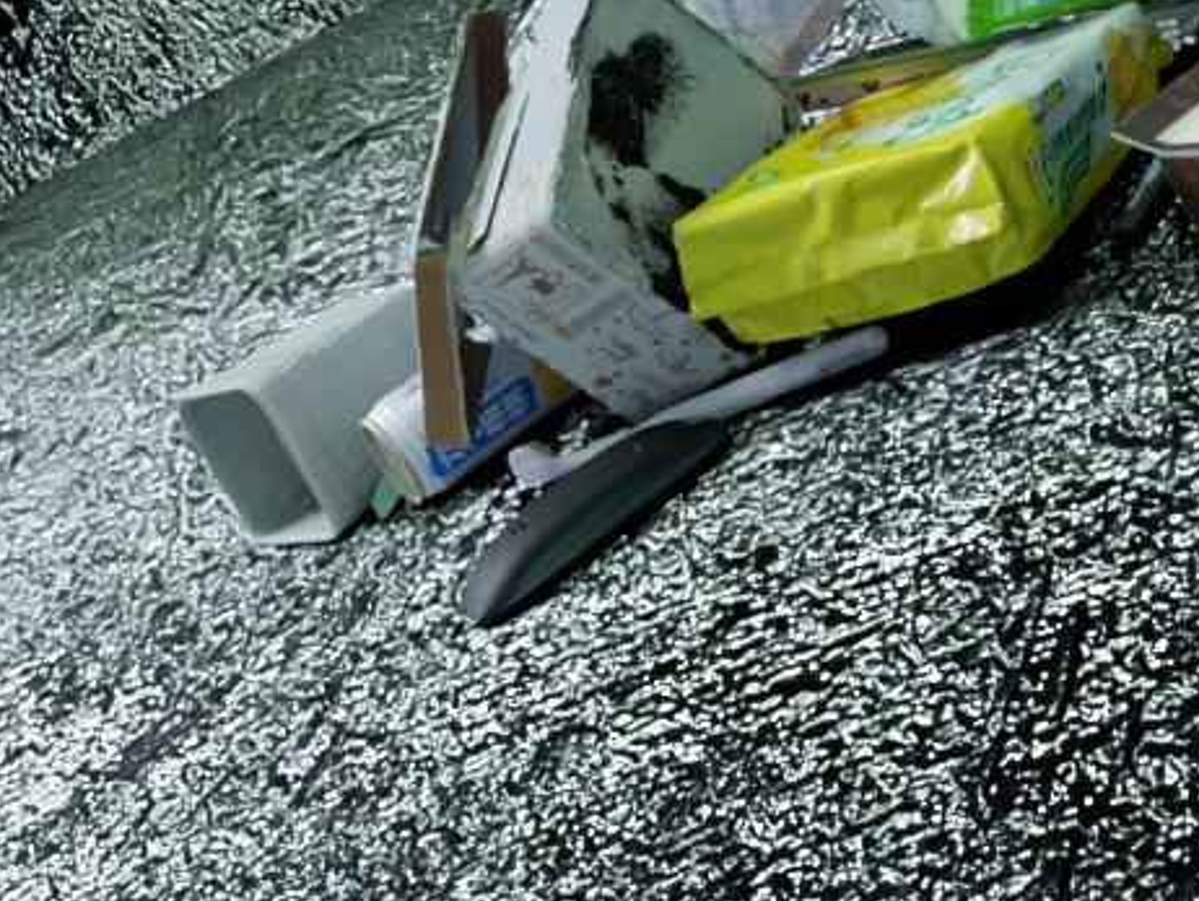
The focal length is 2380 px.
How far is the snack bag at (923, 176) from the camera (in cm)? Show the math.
Edge pixels: (674, 245), (1172, 53)
Actual size across the view ≈ 23.3 cm
Size in pixels = √((1172 - 674)² + (245 - 53)²) = 534 px
Depth = focal length · actual size / size in pixels = 2380 · 23.3 / 534 = 103.8 cm
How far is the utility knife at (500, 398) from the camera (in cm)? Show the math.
Edge pixels: (526, 352), (381, 515)
Actual size across the view ≈ 11.0 cm
Size in pixels = √((526 - 381)² + (515 - 352)²) = 218 px
Depth = focal length · actual size / size in pixels = 2380 · 11.0 / 218 = 120.1 cm
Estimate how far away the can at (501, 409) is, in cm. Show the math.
Edge pixels: (376, 505), (557, 373)
Actual size across the view ≈ 10.9 cm
Size in pixels = √((557 - 376)² + (505 - 373)²) = 224 px
Depth = focal length · actual size / size in pixels = 2380 · 10.9 / 224 = 115.8 cm
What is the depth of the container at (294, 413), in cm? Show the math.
Edge pixels: (181, 425), (411, 289)
Actual size across the view ≈ 13.7 cm
Size in pixels = √((411 - 181)² + (425 - 289)²) = 267 px
Depth = focal length · actual size / size in pixels = 2380 · 13.7 / 267 = 122.1 cm
